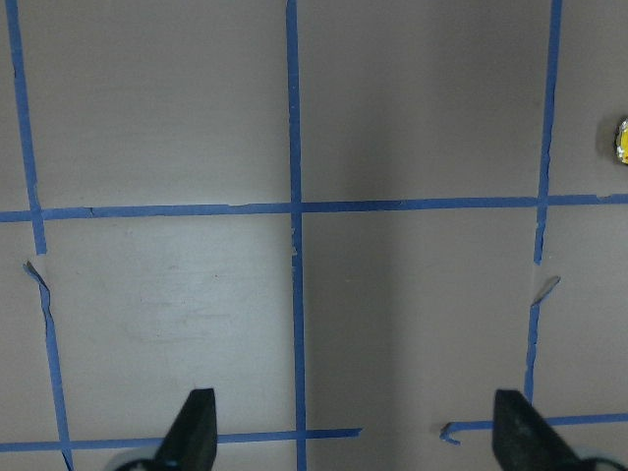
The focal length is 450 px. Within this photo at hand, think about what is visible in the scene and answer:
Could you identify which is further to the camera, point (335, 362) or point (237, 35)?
point (335, 362)

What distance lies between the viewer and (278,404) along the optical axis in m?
0.473

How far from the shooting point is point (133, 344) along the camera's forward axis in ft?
1.488

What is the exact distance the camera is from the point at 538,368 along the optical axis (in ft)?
1.574

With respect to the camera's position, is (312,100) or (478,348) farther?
(478,348)

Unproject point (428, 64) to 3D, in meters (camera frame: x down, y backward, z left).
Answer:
(-0.158, -0.419, -0.105)

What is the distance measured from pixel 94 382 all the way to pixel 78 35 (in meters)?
0.329

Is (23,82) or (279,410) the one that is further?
(279,410)

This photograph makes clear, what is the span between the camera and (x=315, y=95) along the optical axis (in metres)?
0.419

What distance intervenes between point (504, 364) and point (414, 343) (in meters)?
0.101

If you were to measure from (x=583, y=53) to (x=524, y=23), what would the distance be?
0.065 m

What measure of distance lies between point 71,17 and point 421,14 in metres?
0.310

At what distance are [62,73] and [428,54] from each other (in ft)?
1.083

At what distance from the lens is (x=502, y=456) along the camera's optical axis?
0.138 meters

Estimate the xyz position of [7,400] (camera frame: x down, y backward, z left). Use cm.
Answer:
(16.6, -45.8, 30.9)

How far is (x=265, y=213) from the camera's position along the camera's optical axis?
1.433ft

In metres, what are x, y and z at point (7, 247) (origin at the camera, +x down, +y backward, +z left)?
(0.011, -0.430, 0.290)

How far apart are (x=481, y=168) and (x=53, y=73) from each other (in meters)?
0.403

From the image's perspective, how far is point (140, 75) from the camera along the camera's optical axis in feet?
1.341

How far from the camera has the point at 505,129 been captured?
1.421 ft

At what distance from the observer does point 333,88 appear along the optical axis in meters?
0.419
